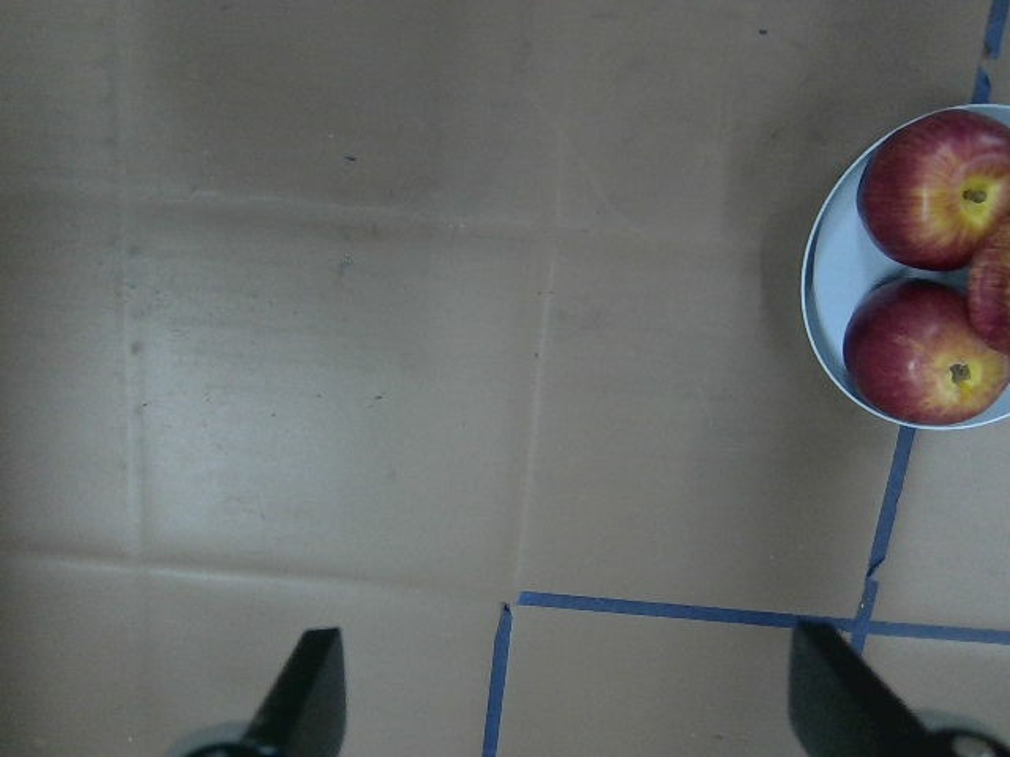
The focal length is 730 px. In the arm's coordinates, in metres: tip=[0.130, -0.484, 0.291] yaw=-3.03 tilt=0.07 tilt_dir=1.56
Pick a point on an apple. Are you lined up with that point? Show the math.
Apple: pixel (920, 363)
Going straight down, the gripper lands at: (532, 387)
Offset right in the image: about 0.199 m
Offset up in the image: about 0.022 m
Image right, in the arm's axes = (cos(yaw), sin(yaw)) = (cos(-3.03), sin(-3.03)) = (-0.994, -0.111)
Image up, in the arm's axes = (-sin(yaw), cos(yaw)) = (0.111, -0.994)
Move = offset right * image right + offset up * image up = 0.199 * (-0.994, -0.111) + 0.022 * (0.111, -0.994) = (-0.195, -0.044) m
New position = tip + move = (0.130, -0.484) + (-0.195, -0.044) = (-0.065, -0.528) m
Distance to move = sqrt((-0.195)^2 + (-0.044)^2) = 0.200 m
Lined up (within 0.02 m)? 0.200 >= 0.02, so no
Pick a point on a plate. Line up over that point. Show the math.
Plate: pixel (846, 264)
Going straight down, the gripper lands at: (532, 387)
Offset right in the image: about 0.183 m
Offset up in the image: about 0.072 m
Image right, in the arm's axes = (cos(yaw), sin(yaw)) = (cos(-3.03), sin(-3.03)) = (-0.994, -0.111)
Image up, in the arm's axes = (-sin(yaw), cos(yaw)) = (0.111, -0.994)
Move = offset right * image right + offset up * image up = 0.183 * (-0.994, -0.111) + 0.072 * (0.111, -0.994) = (-0.174, -0.092) m
New position = tip + move = (0.130, -0.484) + (-0.174, -0.092) = (-0.044, -0.576) m
Distance to move = sqrt((-0.174)^2 + (-0.092)^2) = 0.197 m
Lined up already (within 0.02 m)? 0.197 >= 0.02, so no
